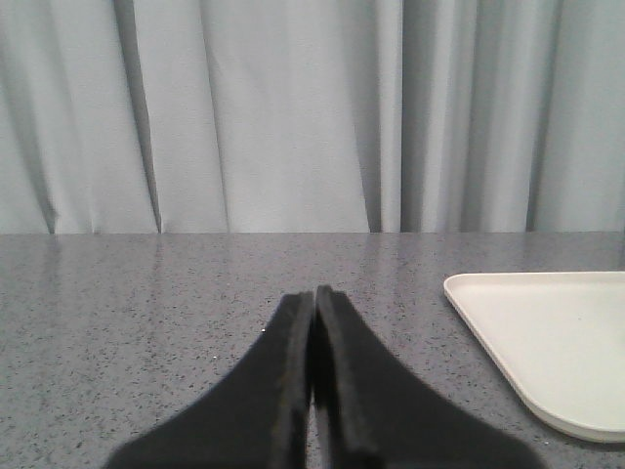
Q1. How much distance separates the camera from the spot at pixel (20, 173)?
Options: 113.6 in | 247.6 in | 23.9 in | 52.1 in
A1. 23.9 in

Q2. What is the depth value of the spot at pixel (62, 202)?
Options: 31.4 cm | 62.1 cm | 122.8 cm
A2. 62.1 cm

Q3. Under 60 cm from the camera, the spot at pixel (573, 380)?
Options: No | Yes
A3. Yes

